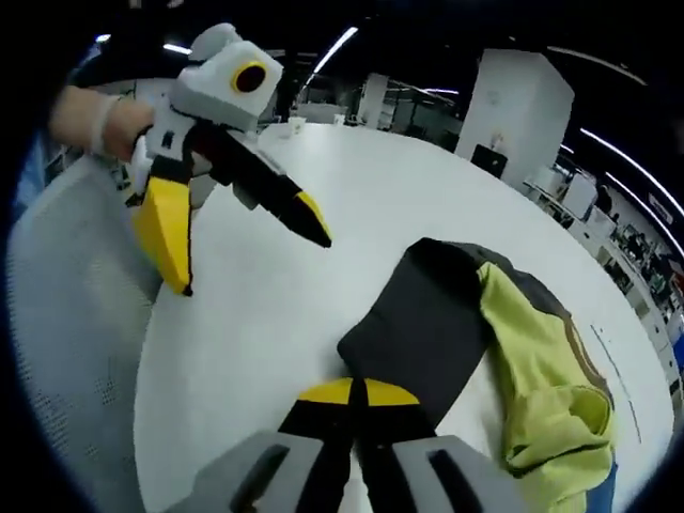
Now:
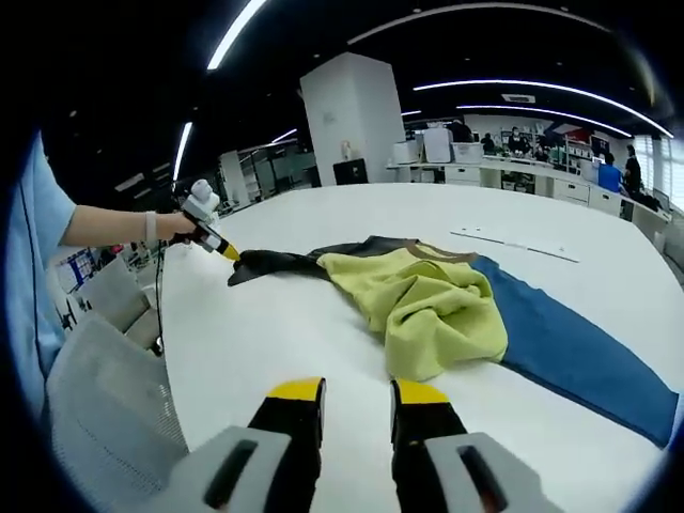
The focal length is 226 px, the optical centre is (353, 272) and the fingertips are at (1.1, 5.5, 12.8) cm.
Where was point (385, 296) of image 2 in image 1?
[558, 431]
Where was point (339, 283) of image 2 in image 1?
[493, 329]
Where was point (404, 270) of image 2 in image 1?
[578, 393]
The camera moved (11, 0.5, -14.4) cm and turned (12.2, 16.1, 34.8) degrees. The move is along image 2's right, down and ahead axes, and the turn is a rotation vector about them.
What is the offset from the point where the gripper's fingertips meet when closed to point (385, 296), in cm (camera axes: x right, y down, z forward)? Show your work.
Match in image 1: (558, 431)
Lens distortion: too large to triangulate
Estimated depth ≈ 23.0 cm
Right of the camera = (x - centre x) × depth / focal length = (385 - 353) × 23.0 / 226 = 3.3 cm
Down from the camera = (y - centre y) × depth / focal length = (296 - 272) × 23.0 / 226 = 2.4 cm
Offset = (right, down, depth) - fingertips = (3.3, 2.4, 23.0) - (1.1, 5.5, 12.8) = (2.2, -3.1, 10.2) cm
Between the fingers? no
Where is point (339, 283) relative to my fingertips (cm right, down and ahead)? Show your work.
Match in image 1: (493, 329)
Lens distortion: too large to triangulate
Estimated depth ≈ 32.9 cm
Right of the camera = (x - centre x) × depth / focal length = (339 - 353) × 32.9 / 226 = -2.0 cm
Down from the camera = (y - centre y) × depth / focal length = (283 - 272) × 32.9 / 226 = 1.6 cm
Offset = (right, down, depth) - fingertips = (-2.0, 1.6, 32.9) - (1.1, 5.5, 12.8) = (-3.1, -3.9, 20.1) cm
Between the fingers? no
